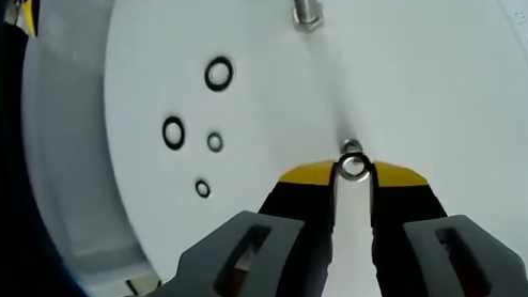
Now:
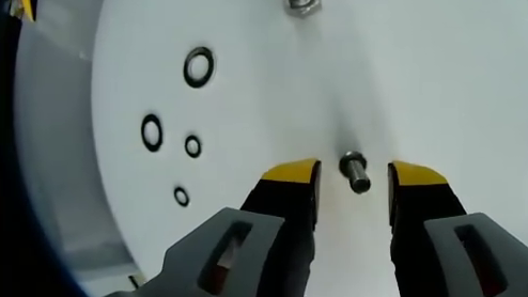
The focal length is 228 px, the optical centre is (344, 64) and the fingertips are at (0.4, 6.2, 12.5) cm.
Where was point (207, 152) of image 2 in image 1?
[228, 147]
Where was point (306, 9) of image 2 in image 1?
[312, 25]
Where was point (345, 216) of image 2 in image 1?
[351, 216]
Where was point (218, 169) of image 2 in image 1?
[240, 162]
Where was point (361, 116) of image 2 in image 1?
[360, 119]
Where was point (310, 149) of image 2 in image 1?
[322, 148]
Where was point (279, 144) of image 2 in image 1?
[293, 143]
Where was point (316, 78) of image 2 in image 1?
[322, 83]
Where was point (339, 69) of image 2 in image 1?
[340, 76]
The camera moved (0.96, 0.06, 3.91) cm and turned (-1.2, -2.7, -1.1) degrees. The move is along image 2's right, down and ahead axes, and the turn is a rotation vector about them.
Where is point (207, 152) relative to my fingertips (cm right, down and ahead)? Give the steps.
Same point in image 1: (228, 147)
Lens distortion: too large to triangulate
Depth by eye ≈ 14.4 cm
Right of the camera ≈ -10.7 cm
Down from the camera ≈ 6.9 cm
Offset = (right, down, depth) - fingertips = (-10.7, 6.9, 14.4) - (0.4, 6.2, 12.5) = (-11.1, 0.7, 1.9) cm
Between the fingers? no
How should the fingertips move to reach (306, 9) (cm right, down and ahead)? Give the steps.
Same point in image 1: (312, 25)
Lens distortion: small
Without the rotation = (312, 25) rotated by (1.2, 2.7, 1.1) degrees = (324, 20)
Shift in x = 324 - 306 = 18 px
Pixels from centre = 324 - 344 = -20 px
Depth = (focal length · move right - pixels from centre · move ahead) / shift = (228 · 0.96 - (-20) · 3.91) / 18 = (218.88 - (-78.2)) / 18 = 297.08 / 18 = 16.5 cm
Right of the camera ≈ -2.9 cm
Down from the camera ≈ -4.2 cm
Offset = (right, down, depth) - fingertips = (-2.9, -4.2, 16.5) - (0.4, 6.2, 12.5) = (-3.3, -10.4, 4.0) cm
Between the fingers? no
